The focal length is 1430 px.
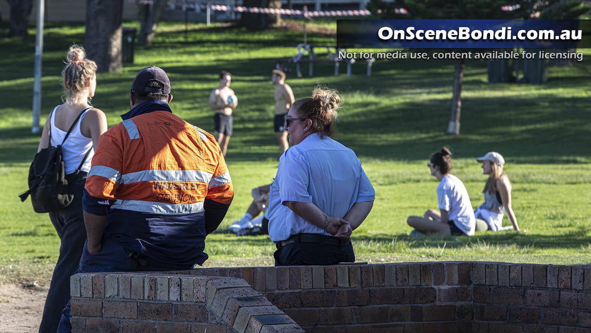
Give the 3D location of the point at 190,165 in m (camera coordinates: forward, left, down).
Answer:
(7.29, 0.54, -0.01)

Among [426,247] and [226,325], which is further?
[426,247]

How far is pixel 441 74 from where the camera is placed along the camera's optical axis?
213ft

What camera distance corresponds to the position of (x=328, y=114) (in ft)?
27.2

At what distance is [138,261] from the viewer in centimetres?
716

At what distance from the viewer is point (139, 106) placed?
7.43 metres

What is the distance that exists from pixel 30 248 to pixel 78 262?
7865 millimetres

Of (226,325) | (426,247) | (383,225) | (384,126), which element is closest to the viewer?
(226,325)

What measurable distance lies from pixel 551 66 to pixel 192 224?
63.4 meters

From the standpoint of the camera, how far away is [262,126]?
4694 centimetres

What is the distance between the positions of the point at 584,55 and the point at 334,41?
43.8 ft

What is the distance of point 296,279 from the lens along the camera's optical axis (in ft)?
24.6

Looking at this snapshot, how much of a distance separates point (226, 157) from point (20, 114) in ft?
50.9

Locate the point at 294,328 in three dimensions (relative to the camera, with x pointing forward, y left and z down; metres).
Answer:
(5.66, 0.00, 0.64)

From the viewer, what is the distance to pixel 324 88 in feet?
29.4

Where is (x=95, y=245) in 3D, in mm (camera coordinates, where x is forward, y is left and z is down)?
(7219, 1010, 398)

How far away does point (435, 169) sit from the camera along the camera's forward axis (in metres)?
18.7

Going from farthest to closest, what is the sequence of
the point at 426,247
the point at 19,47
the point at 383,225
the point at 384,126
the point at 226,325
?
the point at 19,47 → the point at 384,126 → the point at 383,225 → the point at 426,247 → the point at 226,325

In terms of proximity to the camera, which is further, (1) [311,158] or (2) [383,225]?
(2) [383,225]

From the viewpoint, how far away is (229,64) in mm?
67250

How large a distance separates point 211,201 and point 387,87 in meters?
49.4

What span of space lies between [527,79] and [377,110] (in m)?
12.3
